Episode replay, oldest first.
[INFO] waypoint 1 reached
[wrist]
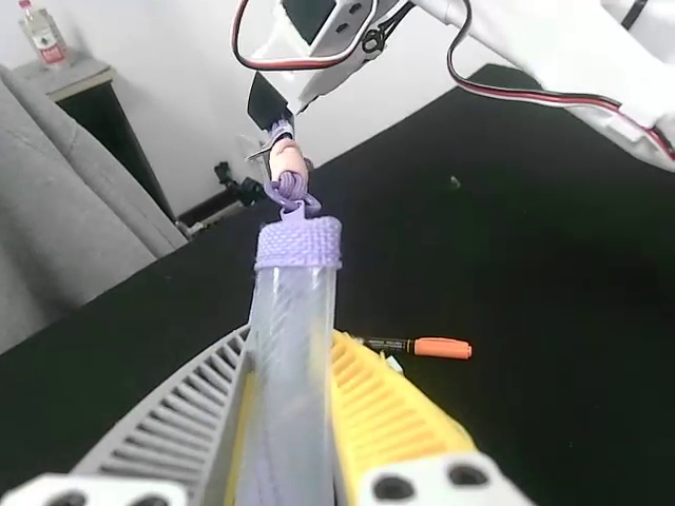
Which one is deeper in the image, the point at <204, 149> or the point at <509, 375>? the point at <204, 149>
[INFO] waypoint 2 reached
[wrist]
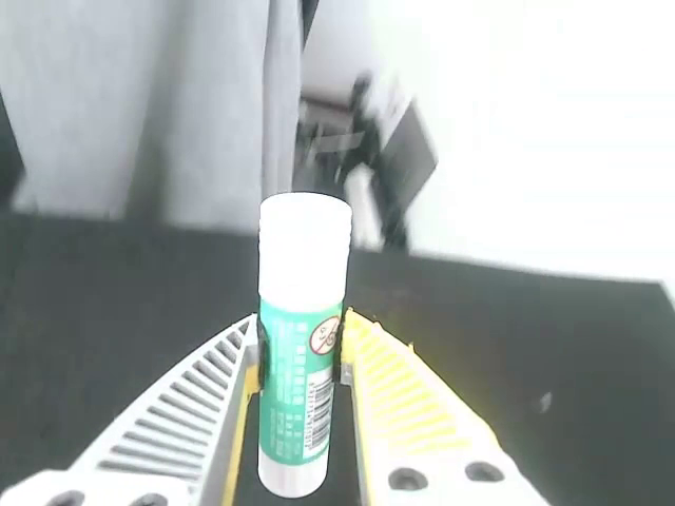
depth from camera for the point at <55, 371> 38.0 cm
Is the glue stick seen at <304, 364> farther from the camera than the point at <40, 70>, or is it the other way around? the point at <40, 70>
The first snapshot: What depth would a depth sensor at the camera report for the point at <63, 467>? 43.0 cm
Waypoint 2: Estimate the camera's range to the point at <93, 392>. 37.9 cm
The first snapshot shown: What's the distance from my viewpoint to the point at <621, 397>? 35.9 cm
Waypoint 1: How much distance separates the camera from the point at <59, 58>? 171.1 cm
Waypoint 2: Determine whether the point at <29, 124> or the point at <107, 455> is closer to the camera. the point at <107, 455>
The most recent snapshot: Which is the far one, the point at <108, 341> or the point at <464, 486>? the point at <108, 341>
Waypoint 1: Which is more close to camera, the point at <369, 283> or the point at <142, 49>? the point at <369, 283>
